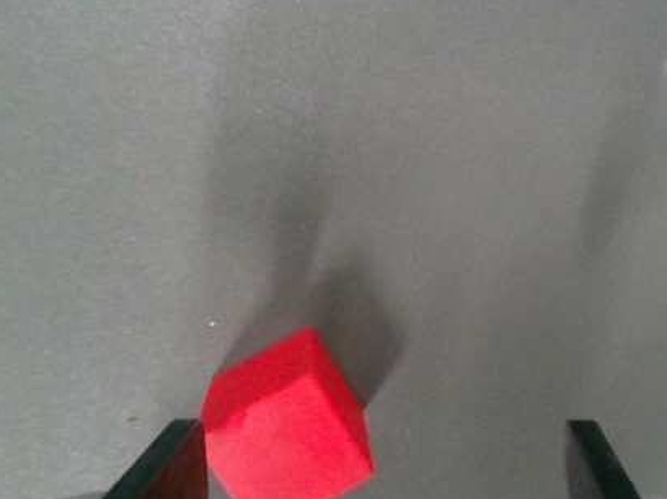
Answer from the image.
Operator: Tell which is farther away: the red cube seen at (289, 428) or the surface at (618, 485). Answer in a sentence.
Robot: It would be the red cube seen at (289, 428).
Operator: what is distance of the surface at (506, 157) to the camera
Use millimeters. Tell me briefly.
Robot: Somewhere near 188 millimetres.
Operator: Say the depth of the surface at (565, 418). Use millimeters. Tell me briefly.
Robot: Roughly 208 millimetres.
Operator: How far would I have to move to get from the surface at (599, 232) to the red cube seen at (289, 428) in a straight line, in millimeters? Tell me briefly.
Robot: Best guess: 113 millimetres.
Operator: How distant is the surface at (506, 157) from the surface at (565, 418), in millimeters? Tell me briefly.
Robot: ~92 millimetres
